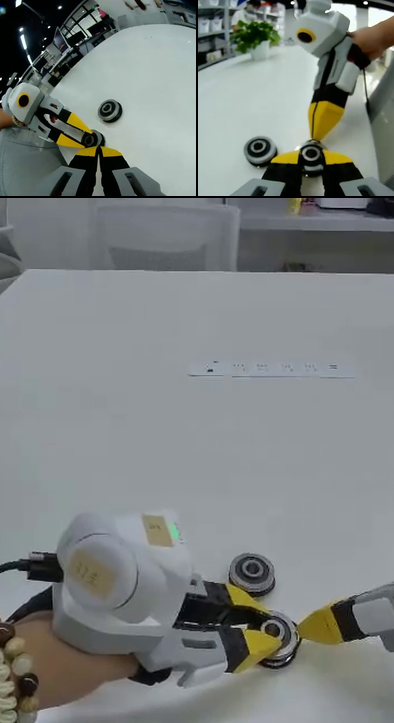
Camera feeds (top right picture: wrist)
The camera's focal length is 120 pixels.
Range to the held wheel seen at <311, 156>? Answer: 12.0 cm
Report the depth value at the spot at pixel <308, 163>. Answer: 11.1 cm
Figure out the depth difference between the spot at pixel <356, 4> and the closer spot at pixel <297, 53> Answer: 246.1 cm
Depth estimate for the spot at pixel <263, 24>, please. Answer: 66.9 cm
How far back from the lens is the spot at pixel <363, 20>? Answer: 360.8 cm
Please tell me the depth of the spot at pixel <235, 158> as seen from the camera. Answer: 13.8 cm
